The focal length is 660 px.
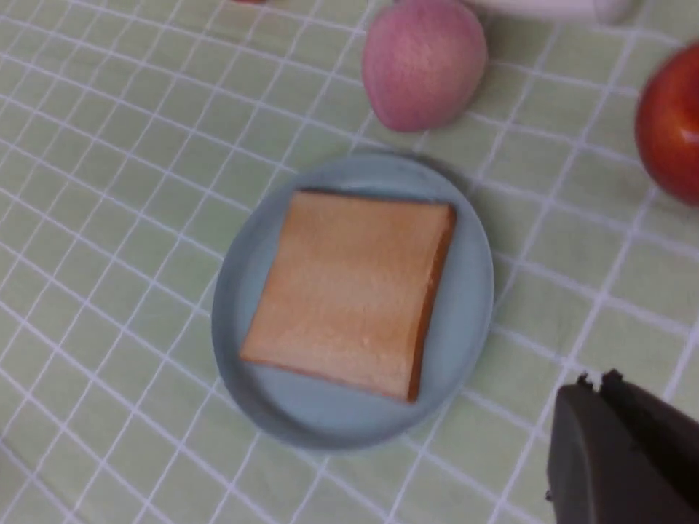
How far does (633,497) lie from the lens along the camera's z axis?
8.2 cm

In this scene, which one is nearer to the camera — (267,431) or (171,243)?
(267,431)

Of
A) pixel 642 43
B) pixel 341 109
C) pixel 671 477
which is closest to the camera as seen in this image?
pixel 671 477

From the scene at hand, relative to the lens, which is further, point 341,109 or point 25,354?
point 25,354

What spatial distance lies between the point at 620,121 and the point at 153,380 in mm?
351

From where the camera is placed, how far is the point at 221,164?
522 millimetres

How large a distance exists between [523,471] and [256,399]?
168mm

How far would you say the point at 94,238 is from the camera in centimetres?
55.0

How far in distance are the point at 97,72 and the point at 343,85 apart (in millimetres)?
277

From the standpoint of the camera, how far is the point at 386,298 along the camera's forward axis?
0.388m

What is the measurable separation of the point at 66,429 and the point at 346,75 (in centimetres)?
33.5

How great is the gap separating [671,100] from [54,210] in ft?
1.617

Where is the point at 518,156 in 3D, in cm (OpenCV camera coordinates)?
(10.5, -6.6, 41.7)

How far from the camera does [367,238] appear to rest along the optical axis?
0.410 meters

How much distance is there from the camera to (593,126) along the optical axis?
1.328ft

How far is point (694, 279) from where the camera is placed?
352 mm

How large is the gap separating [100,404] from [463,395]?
26.8 centimetres

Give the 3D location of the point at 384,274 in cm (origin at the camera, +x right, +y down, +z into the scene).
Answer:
(2.1, 0.8, 39.4)

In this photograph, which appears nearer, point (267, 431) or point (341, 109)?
point (267, 431)

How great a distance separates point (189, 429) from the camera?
440 mm

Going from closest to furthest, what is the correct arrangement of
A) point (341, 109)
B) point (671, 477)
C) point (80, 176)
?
point (671, 477) < point (341, 109) < point (80, 176)

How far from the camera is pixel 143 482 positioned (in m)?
0.439

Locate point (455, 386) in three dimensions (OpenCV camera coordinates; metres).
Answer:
(0.059, 0.070, 0.369)
